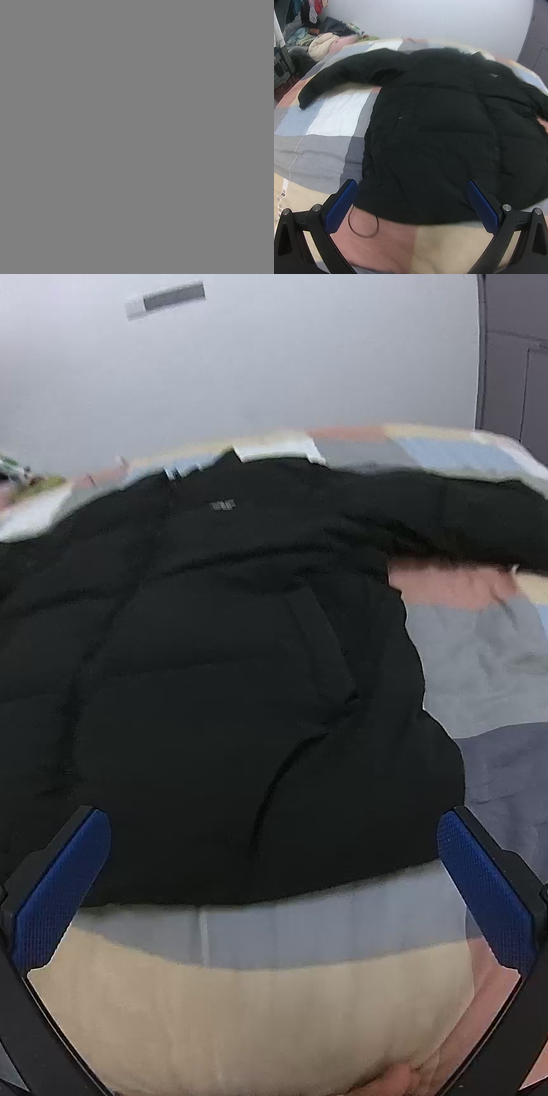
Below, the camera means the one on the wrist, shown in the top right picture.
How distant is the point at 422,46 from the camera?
1.846 feet

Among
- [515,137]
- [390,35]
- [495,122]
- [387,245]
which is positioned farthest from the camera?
[390,35]

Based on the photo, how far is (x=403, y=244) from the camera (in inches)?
6.50

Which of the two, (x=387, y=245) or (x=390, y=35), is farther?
(x=390, y=35)

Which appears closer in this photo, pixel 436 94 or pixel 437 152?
pixel 437 152

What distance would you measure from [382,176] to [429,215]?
0.099m

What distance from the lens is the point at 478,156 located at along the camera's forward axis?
0.646 ft

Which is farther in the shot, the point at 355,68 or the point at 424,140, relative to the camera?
the point at 355,68

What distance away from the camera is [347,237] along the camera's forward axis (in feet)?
0.549

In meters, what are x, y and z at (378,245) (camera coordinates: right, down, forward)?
(-0.057, 0.190, 0.164)

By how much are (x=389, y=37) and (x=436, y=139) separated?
182.6 centimetres

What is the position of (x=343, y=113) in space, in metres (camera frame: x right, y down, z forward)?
(-0.186, -0.066, 0.319)

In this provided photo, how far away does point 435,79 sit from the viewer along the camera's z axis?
32.1 cm

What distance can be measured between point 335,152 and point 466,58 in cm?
54.8

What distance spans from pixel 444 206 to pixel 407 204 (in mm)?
57

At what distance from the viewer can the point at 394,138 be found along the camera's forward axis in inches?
8.97

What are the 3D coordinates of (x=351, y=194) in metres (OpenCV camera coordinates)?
(-0.050, 0.047, 0.092)

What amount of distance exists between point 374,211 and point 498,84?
48.4 cm

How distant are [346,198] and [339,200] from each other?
0.010 m

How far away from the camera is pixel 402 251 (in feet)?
0.516

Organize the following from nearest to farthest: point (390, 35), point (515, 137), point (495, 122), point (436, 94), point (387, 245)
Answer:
point (387, 245) → point (515, 137) → point (495, 122) → point (436, 94) → point (390, 35)

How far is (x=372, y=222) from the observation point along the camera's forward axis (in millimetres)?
189

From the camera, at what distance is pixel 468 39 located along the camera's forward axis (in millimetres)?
1254
